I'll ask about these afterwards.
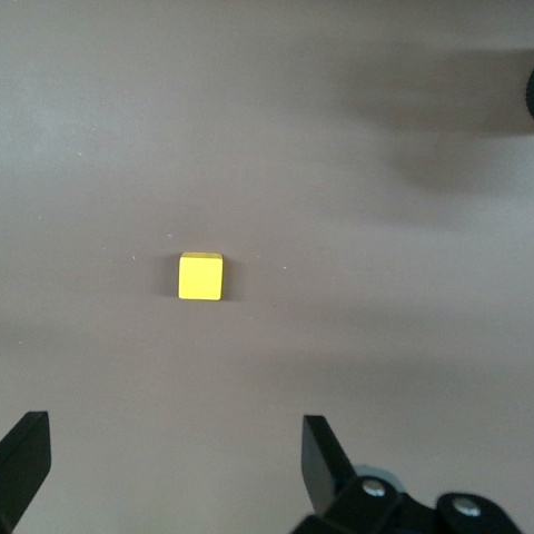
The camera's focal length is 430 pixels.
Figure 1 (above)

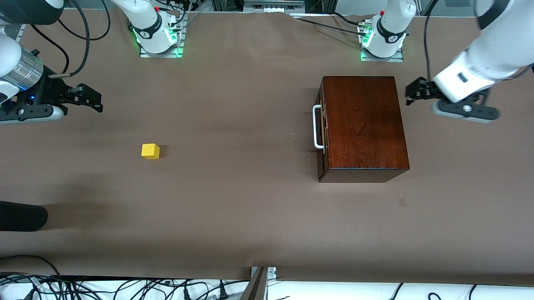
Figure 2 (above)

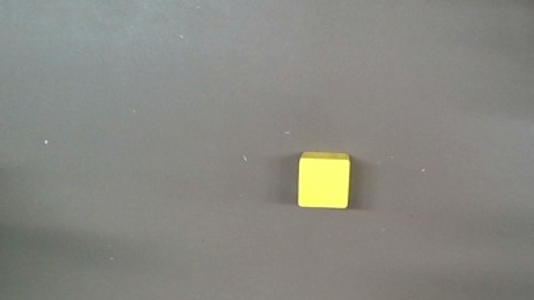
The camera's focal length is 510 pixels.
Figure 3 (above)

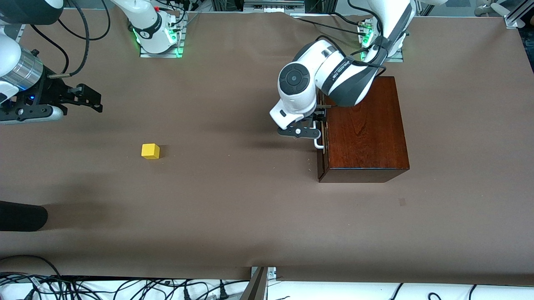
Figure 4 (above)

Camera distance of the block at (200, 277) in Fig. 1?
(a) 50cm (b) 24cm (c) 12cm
a
